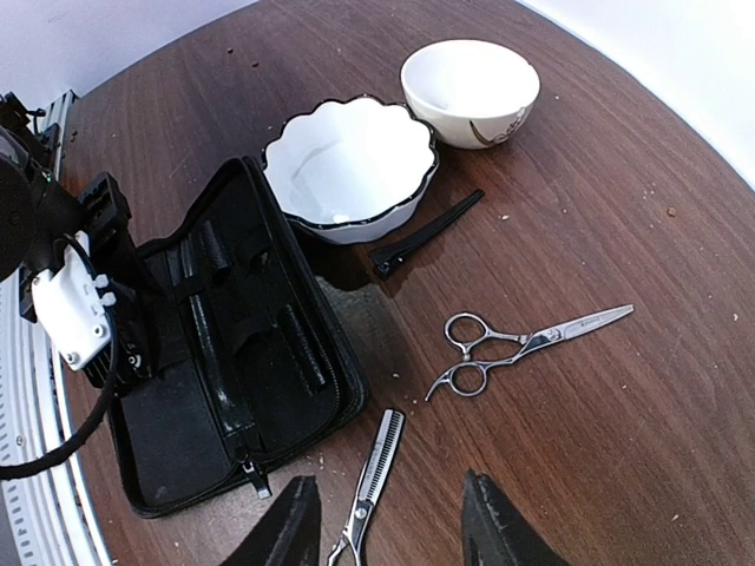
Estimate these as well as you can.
Figure out if the end effector must move up or down in its own image frame to point at the bowl at (473, 87). Reply in plain English. Answer: To face the bowl at (473, 87) head-on, the arm should shift in its camera frame up.
Checking alignment with the black case at (261, 376): does the arm go left or right? Reply in plain English. Answer: The black case at (261, 376) lies to the gripper's left.
what's the side-to-side gap from the fingers to the bowl at (473, 87)
In m, please. Roughly is fine. Reply in plain English. Answer: Compared with the fingertips, the bowl at (473, 87) sits off to the side by 0.08 metres right.
Determine whether the black clip at (386, 258) is within 0.28 metres of the end-effector fingertips. True or false? Answer: True
Along the gripper's pointing direction, how far is the fingertip plane from the black case at (261, 376)? In m, please. Roughly is fine. Reply in plain English. Answer: To be level with the black case at (261, 376), the gripper must still advance 0.14 metres.
